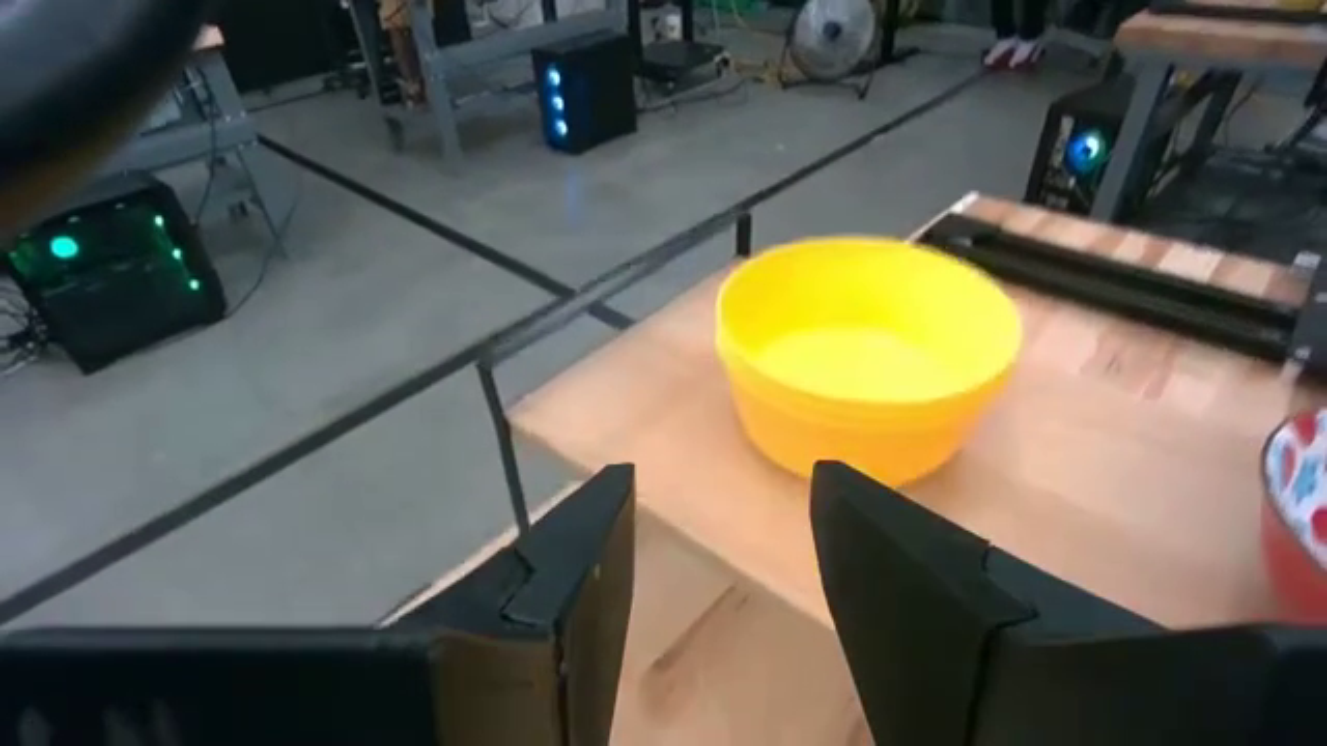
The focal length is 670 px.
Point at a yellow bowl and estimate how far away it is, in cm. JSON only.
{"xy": [867, 334], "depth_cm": 32.2}
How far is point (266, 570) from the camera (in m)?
1.484
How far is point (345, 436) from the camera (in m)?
1.826
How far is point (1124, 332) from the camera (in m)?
0.588
